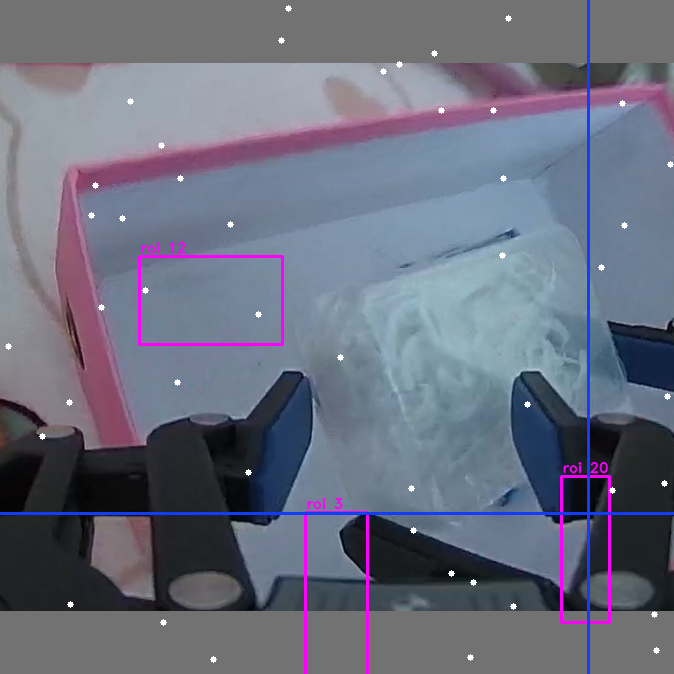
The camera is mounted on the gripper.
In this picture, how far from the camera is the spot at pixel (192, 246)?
About 29.5cm.
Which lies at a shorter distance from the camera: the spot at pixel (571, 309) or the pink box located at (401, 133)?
The spot at pixel (571, 309).
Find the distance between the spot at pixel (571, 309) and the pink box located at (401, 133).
About 11.0cm.
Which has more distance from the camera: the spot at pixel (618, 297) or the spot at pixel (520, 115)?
The spot at pixel (618, 297).
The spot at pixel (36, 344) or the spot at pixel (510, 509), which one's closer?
The spot at pixel (36, 344).
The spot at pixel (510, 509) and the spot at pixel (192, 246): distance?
About 19.8cm.
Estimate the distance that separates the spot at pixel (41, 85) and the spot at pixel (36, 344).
About 11.8cm.
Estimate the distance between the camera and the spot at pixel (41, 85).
About 28.7cm.
